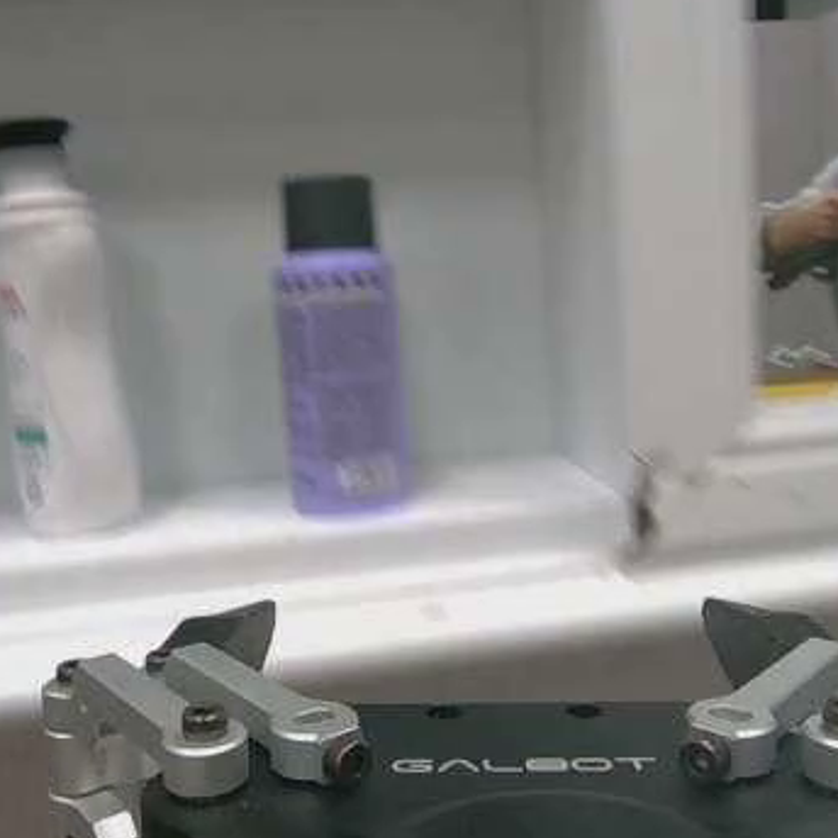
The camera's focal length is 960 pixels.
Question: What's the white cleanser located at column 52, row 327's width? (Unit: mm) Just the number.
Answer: 34

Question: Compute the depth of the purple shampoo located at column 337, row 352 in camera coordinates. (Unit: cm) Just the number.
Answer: 32.8

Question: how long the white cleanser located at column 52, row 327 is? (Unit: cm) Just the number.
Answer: 14.0

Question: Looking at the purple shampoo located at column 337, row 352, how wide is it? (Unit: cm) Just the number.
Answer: 4.1

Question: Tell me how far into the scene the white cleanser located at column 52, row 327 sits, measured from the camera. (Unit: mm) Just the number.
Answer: 320

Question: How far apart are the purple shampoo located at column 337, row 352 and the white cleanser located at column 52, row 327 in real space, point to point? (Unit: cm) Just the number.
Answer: 9.5

